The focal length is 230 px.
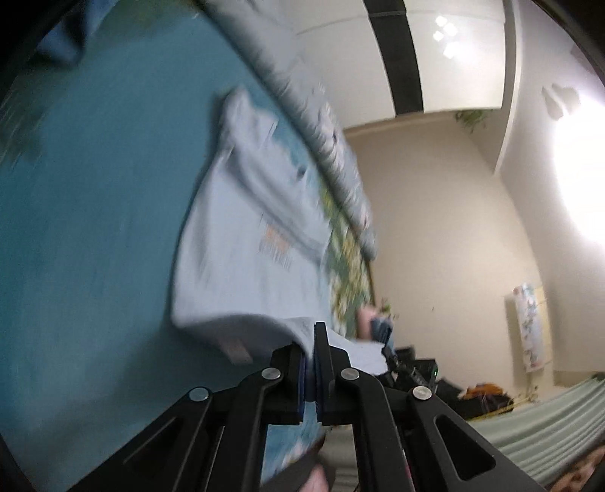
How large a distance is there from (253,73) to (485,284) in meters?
2.610

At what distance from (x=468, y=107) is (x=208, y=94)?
95.00 inches

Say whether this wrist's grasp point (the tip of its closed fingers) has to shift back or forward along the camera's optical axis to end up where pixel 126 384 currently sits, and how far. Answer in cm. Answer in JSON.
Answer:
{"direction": "back", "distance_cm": 2.1}

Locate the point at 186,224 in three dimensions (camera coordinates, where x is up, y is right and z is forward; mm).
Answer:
(40, -114, 199)

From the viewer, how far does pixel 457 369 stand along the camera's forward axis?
1786 millimetres

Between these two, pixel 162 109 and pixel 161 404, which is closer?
pixel 161 404

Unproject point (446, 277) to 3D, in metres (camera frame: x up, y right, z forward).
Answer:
(-0.122, 1.472, 2.130)

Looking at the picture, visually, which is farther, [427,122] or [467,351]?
[427,122]

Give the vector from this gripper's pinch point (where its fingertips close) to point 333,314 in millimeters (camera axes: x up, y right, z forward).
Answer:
(-85, 67, 432)

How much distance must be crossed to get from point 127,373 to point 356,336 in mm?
694

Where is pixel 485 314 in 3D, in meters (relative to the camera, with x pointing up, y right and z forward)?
(-0.496, 1.842, 1.829)

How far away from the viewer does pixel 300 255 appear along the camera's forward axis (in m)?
0.408

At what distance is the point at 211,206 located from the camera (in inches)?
8.83

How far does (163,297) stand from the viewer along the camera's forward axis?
16.4cm

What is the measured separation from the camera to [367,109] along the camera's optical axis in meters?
1.666

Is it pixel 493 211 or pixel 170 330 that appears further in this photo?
pixel 493 211

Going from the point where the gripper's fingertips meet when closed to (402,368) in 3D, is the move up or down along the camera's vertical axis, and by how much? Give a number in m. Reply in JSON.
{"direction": "down", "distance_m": 0.129}

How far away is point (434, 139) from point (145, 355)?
3.809m

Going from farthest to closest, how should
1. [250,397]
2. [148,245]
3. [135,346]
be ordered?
[148,245] > [135,346] > [250,397]

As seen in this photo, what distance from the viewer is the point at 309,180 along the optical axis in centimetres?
61.8

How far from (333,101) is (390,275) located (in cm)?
181.6

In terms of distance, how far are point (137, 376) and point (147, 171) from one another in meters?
0.170

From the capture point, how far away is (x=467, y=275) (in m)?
2.036

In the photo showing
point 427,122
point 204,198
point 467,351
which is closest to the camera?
point 204,198

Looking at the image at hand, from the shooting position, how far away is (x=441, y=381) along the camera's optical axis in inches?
69.27

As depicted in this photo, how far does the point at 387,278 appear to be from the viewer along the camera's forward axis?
239.8 cm

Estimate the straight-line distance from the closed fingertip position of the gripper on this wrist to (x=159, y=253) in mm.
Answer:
136
